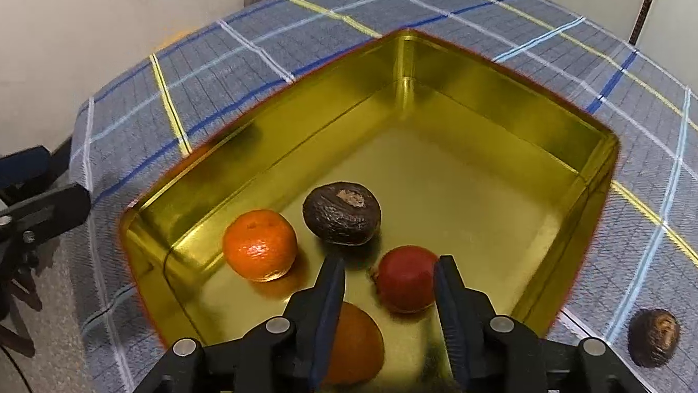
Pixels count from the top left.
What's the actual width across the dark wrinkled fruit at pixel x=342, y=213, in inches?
It's about 1.5 inches across.
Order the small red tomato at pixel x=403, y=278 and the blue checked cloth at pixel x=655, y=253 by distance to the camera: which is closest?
The small red tomato is nearer.
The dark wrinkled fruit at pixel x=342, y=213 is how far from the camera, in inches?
That's 6.0 inches.
